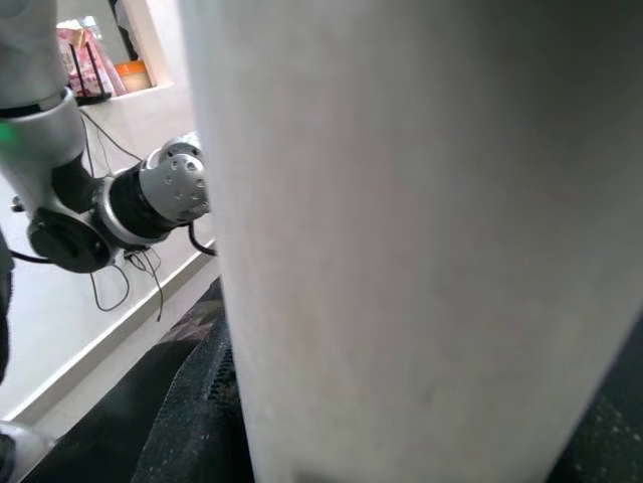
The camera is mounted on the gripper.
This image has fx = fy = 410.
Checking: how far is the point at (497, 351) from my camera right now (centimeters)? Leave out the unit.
5.3
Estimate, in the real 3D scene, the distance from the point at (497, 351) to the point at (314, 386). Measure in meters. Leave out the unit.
0.026
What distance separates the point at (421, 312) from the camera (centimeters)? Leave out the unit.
5.1
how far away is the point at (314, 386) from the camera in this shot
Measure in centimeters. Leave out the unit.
5.9
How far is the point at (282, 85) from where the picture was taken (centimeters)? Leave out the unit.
4.5
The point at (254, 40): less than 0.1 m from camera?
yes
